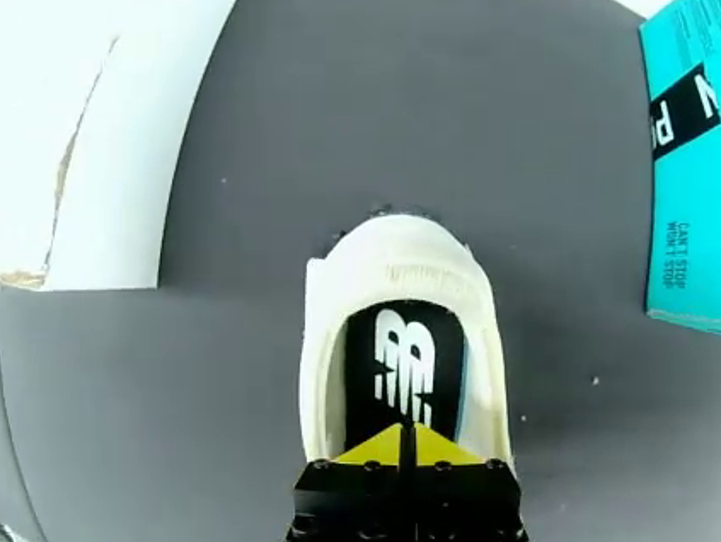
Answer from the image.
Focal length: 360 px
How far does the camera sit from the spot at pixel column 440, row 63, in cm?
20.7 cm
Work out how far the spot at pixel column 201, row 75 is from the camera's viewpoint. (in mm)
207 mm
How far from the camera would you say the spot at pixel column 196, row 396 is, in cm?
20.3 cm
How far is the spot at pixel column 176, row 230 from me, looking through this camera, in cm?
20.5 cm
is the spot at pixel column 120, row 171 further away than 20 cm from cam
no
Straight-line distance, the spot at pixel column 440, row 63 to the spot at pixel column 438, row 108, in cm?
3.6 cm
